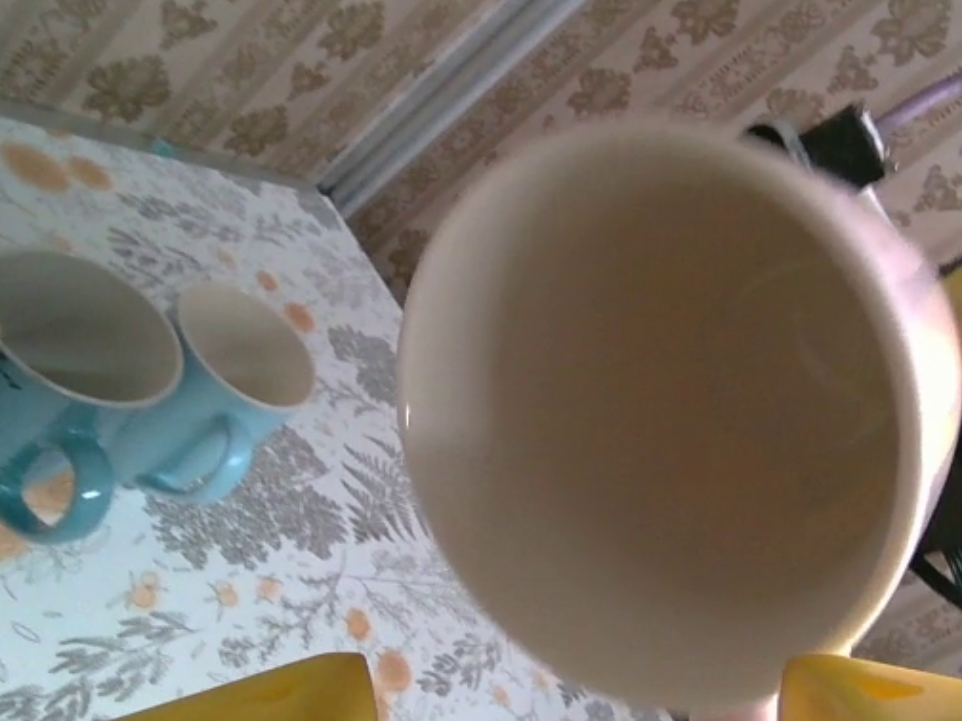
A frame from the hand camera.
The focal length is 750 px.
Direction check: does moving the white mug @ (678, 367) to the teal handle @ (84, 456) mean going left or right in the image?
left
Okay, so there's the teal handle. Is the white mug closer to the camera than that, or farther?
closer
